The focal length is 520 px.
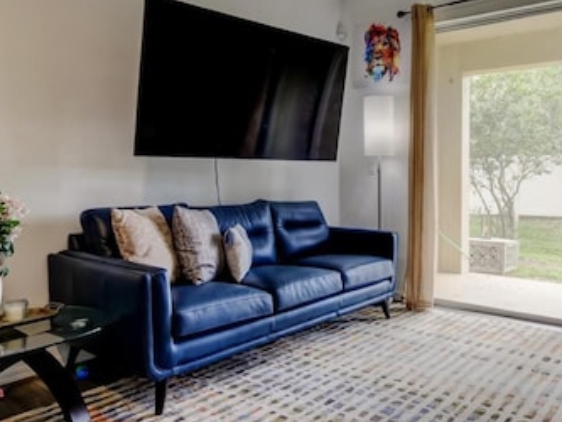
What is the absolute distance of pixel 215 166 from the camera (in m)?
3.87

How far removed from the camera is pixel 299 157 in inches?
157

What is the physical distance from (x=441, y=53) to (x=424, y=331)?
2.36m

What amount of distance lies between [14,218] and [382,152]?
272cm

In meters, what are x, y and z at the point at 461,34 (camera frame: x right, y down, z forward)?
(1.53, -1.49, 4.13)

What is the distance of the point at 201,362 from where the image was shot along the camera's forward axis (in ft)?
8.60

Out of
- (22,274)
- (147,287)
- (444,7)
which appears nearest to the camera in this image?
(147,287)

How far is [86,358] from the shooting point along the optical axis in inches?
123

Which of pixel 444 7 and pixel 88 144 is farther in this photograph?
pixel 444 7

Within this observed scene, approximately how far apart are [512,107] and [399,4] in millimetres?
1358

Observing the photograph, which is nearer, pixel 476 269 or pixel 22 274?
pixel 22 274

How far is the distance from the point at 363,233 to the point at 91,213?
1886 mm

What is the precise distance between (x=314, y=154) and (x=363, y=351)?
1.58 m

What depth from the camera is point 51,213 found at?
305 centimetres

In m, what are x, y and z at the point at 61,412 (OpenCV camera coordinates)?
(-0.94, 0.87, 2.55)

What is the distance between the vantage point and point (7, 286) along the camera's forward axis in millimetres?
2932

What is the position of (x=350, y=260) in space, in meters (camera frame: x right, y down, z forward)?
(0.49, 0.34, 3.60)

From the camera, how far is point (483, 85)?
4.07 meters

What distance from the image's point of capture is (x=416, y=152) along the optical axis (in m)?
4.13

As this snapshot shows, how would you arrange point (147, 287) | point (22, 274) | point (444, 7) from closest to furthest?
point (147, 287) → point (22, 274) → point (444, 7)

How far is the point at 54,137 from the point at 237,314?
1.41 meters

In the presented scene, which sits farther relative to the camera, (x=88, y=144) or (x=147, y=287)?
(x=88, y=144)

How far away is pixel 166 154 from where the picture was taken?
320 centimetres
